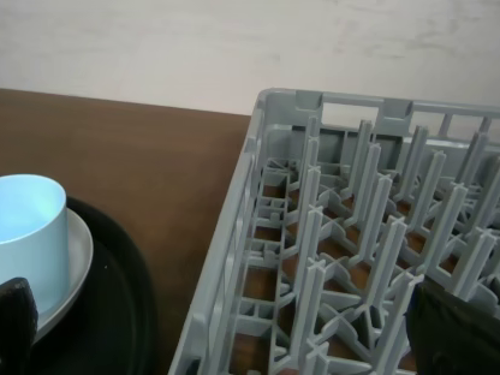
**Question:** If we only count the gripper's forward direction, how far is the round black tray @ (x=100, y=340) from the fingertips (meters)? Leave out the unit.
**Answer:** 0.120

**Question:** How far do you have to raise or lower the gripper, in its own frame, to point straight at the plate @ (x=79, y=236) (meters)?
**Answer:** 0.131 down

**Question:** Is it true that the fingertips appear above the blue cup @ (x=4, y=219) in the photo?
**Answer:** no

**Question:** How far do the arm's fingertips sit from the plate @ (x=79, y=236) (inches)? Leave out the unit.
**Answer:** 10.7

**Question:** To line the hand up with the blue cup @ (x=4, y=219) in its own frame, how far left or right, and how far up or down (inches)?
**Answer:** 6.3 to the left / 3.6 down

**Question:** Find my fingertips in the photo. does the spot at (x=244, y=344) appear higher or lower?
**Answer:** lower

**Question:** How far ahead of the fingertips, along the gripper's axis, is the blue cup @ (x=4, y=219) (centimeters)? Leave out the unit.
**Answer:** 17.1

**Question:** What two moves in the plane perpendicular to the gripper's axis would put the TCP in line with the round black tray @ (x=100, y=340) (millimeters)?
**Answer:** 83 to the left / 156 down

